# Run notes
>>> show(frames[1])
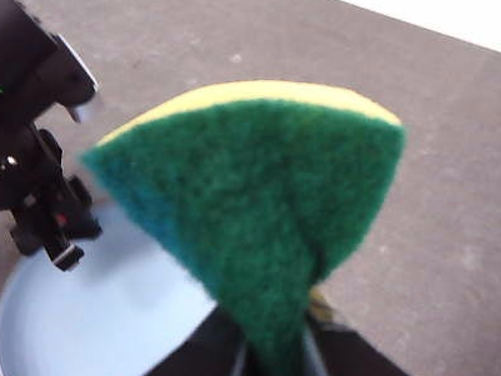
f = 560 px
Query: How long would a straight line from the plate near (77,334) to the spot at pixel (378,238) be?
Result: 0.268 metres
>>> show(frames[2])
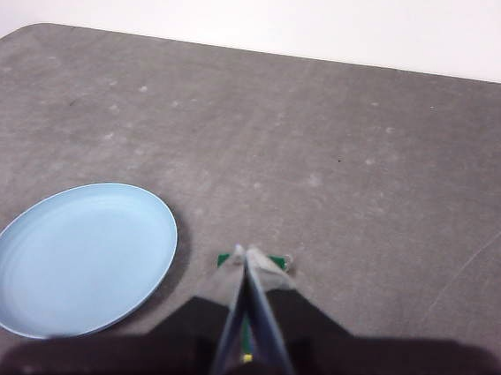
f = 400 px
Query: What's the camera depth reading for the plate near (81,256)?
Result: 0.446 metres
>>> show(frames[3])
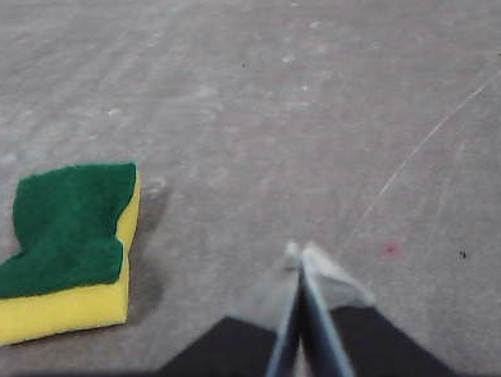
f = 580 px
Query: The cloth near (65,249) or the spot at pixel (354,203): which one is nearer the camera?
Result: the cloth near (65,249)
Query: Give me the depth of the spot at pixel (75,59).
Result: 0.589 metres
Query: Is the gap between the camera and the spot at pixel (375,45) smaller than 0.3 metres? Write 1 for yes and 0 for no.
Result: 0
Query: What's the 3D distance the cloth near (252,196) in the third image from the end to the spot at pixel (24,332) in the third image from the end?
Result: 0.405 metres
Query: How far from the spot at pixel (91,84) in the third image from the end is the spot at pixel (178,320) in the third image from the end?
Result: 0.199 metres
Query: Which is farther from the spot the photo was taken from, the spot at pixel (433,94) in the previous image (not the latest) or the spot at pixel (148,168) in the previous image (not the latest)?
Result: the spot at pixel (433,94) in the previous image (not the latest)
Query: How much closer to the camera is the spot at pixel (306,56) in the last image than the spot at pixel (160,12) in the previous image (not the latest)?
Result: 0.317 metres
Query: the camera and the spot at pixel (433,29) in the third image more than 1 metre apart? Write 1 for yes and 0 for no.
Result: 0
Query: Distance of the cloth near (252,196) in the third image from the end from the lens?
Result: 0.093 metres
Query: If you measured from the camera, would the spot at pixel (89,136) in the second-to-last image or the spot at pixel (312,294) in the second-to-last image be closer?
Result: the spot at pixel (312,294) in the second-to-last image
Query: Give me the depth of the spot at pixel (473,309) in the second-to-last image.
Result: 0.390 metres
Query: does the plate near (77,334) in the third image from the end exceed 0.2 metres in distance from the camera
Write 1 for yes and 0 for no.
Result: 1
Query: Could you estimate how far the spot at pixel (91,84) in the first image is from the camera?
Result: 0.369 metres
